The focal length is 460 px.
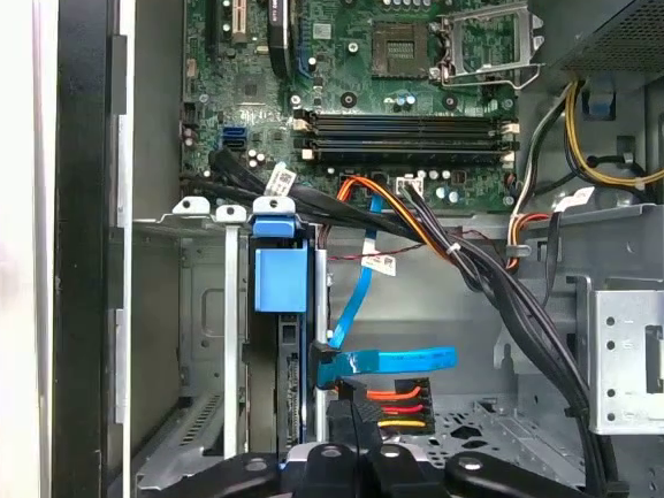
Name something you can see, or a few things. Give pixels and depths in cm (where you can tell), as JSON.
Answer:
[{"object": "low perforated silver cage", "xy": [197, 428], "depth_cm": 26.1}, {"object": "flat blue disk wire", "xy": [383, 362]}, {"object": "bright blue carrier", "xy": [277, 280], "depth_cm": 19.1}]

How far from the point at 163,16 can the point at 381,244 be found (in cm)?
19.8

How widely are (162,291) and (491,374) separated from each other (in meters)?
0.252

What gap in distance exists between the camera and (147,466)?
210 mm

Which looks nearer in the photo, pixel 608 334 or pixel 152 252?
pixel 608 334

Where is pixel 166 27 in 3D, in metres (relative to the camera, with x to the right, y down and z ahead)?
(-0.106, -0.142, 0.287)

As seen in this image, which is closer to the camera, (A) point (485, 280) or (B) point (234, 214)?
(B) point (234, 214)

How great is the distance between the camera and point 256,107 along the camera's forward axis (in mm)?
333

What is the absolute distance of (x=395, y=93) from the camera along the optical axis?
340 mm

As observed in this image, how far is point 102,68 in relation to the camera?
6.76 inches

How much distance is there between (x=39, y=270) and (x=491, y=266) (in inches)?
12.86

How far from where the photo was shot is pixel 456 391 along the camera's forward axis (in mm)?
355

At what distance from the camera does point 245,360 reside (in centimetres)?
19.5

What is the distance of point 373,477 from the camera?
0.365 feet

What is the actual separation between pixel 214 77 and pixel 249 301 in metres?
0.209

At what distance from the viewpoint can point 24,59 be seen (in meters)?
0.343

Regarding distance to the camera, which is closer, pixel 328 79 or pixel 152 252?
pixel 152 252

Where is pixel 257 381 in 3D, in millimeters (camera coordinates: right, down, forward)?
(-32, 57, 196)
